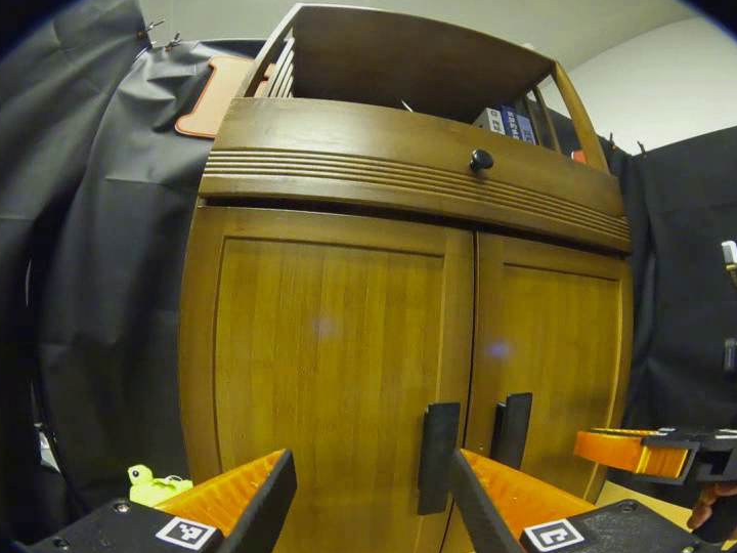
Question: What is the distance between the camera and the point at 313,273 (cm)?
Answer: about 29.0 cm

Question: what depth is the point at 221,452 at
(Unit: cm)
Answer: about 23.9 cm

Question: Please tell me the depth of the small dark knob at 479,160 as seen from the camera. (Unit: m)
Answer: about 0.322 m

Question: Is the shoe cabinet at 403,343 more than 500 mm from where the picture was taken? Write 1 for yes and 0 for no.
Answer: 0

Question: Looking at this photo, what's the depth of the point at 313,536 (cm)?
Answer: about 24.0 cm

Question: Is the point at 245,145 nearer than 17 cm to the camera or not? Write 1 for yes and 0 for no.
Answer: 0

